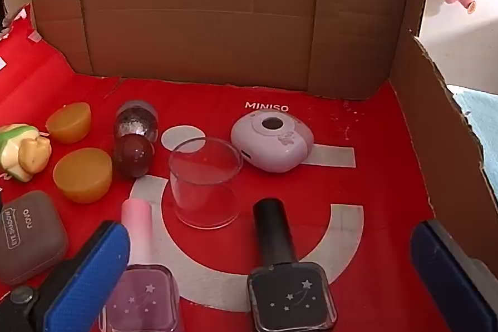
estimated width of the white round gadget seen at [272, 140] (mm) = 52
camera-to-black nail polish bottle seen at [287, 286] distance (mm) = 128
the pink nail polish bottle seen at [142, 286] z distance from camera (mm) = 122
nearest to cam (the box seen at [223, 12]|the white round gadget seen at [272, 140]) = white round gadget
